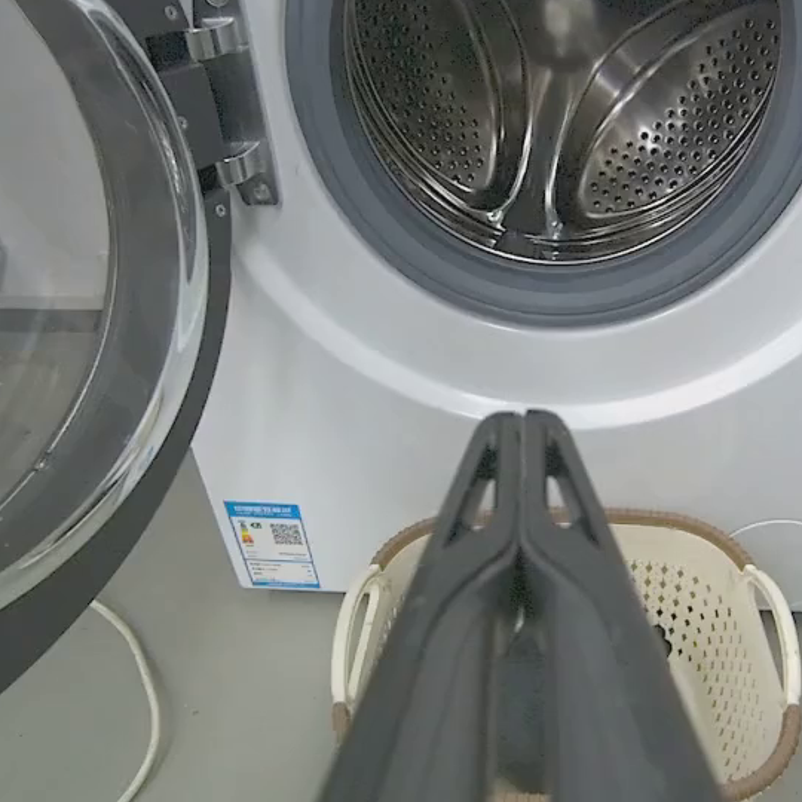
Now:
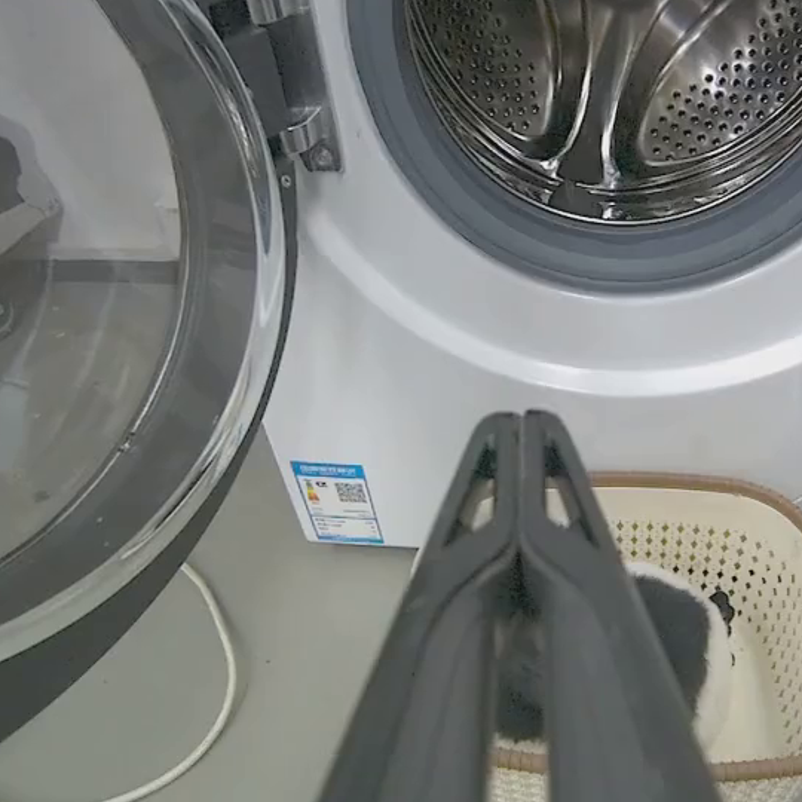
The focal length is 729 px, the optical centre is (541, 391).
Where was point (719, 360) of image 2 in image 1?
[651, 393]
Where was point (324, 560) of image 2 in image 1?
[259, 606]
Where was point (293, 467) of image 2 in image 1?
[227, 507]
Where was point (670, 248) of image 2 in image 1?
[602, 284]
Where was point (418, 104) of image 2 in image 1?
[354, 143]
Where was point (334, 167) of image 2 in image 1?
[272, 201]
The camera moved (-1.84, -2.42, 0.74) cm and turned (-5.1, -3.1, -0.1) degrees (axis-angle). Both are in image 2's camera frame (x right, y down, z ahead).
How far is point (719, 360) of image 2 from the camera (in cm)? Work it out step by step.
Match in image 1: (651, 393)
Lens distortion: small
Corrected for the turn = (651, 393) rotated by (5.1, 3.1, 0.1) degrees = (692, 328)
Disparity in y = 328 - 360 = -32 px
Pixels from centre = 328 - 391 = -63 px
Depth = (focal length × move down - pixels from centre × move ahead) / disparity = (729 × (-2.42) - (-63) × 0.74) / (-32) = (-1764.18 - (-46.62)) / (-32) = -1717.56 / (-32) = 53.7 cm
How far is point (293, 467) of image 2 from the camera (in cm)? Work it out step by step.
Match in image 1: (227, 507)
Lens distortion: small
Corrected for the turn = (227, 507) rotated by (5.1, 3.1, 0.1) degrees = (275, 439)
Disparity in y = 439 - 467 = -28 px
Pixels from centre = 439 - 391 = 48 px
Depth = (focal length × move down - pixels from centre × move ahead) / disparity = (729 × (-2.42) - 48 × 0.74) / (-28) = (-1764.18 - 35.52) / (-28) = -1799.7 / (-28) = 64.3 cm
